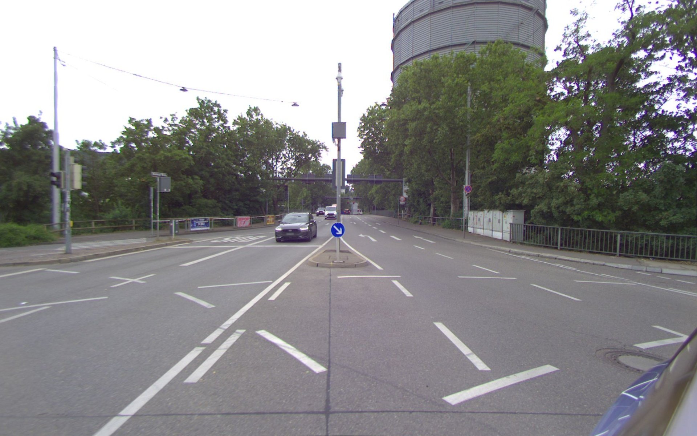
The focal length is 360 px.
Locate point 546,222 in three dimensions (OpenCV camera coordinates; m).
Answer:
(9.54, 0.42, 16.99)

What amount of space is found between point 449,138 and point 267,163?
29299mm

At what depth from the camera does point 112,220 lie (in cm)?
2570

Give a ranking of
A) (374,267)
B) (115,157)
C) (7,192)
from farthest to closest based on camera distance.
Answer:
1. (115,157)
2. (7,192)
3. (374,267)

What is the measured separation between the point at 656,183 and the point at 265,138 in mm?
37003

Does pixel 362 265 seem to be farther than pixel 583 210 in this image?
No

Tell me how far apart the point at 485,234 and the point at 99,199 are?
32.7 meters

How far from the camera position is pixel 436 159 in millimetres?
29312

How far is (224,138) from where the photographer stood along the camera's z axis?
36.8 m

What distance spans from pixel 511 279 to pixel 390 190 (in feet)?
187

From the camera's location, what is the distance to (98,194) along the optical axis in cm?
2817

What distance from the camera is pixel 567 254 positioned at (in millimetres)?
13657

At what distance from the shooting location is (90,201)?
3053cm

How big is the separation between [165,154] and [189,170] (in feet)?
24.9

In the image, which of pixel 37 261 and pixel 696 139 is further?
pixel 696 139

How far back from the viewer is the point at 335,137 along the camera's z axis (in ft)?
40.4

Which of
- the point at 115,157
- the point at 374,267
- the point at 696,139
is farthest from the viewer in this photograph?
the point at 115,157

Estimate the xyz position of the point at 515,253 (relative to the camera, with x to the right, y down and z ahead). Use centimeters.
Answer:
(687, 154, 1445)

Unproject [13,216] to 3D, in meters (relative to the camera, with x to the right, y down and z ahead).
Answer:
(-21.73, 0.17, 23.67)

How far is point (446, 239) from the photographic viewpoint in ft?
64.9

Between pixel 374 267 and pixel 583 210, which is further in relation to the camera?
pixel 583 210

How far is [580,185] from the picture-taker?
1531 centimetres

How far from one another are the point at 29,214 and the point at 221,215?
14.0 meters
